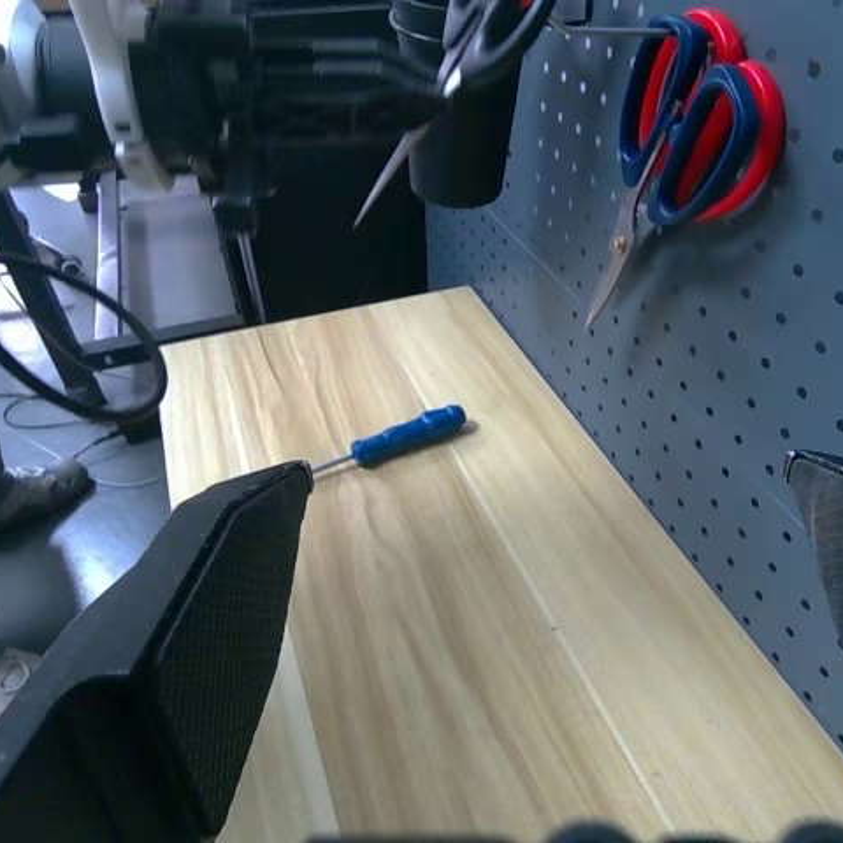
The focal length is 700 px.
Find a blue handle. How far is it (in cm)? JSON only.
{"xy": [434, 425], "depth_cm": 49.4}
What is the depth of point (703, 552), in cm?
40.1
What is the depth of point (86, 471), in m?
1.372
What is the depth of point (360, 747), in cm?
33.3
